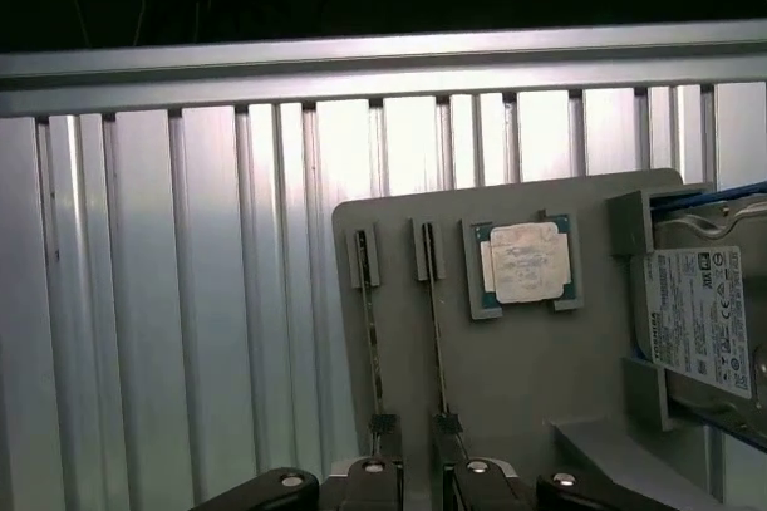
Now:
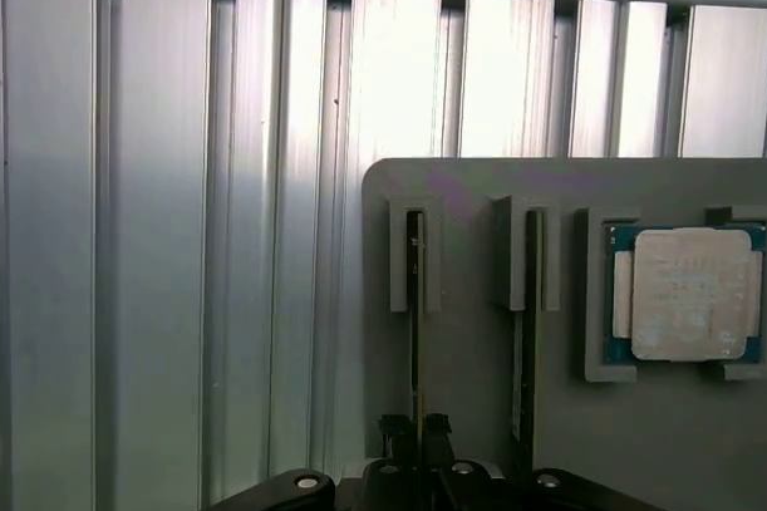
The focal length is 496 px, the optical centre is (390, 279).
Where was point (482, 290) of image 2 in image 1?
[408, 272]
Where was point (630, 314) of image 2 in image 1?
[493, 277]
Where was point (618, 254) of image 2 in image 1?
[482, 243]
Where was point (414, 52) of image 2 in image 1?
[356, 135]
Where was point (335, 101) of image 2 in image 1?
[313, 168]
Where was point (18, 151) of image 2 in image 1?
[127, 215]
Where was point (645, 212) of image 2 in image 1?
[495, 217]
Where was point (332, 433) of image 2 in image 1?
[328, 368]
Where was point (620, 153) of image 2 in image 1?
[485, 183]
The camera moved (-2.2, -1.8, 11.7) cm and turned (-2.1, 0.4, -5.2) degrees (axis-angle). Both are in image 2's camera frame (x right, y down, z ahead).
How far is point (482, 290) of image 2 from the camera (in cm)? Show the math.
In image 1: (408, 272)
Lens distortion: small
Corrected for the turn = (408, 272) rotated by (2.1, -0.4, 5.2) degrees = (406, 255)
Shift in x = 406 - 482 = -76 px
Pixels from centre = 406 - 390 = 16 px
Depth = (focal length × move right - pixels from centre × move ahead) / shift = (496 × (-2.2) - 16 × 11.7) / (-76) = (-1091.2 - 187.2) / (-76) = -1278.4 / (-76) = 16.8 cm
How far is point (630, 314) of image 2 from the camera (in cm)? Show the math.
In image 1: (493, 277)
Lens distortion: small
Corrected for the turn = (493, 277) rotated by (2.1, -0.4, 5.2) degrees = (490, 268)
Shift in x = 490 - 630 = -140 px
Pixels from centre = 490 - 390 = 100 px
Depth = (focal length × move right - pixels from centre × move ahead) / shift = (496 × (-2.2) - 100 × 11.7) / (-140) = (-1091.2 - 1170) / (-140) = -2261.2 / (-140) = 16.2 cm
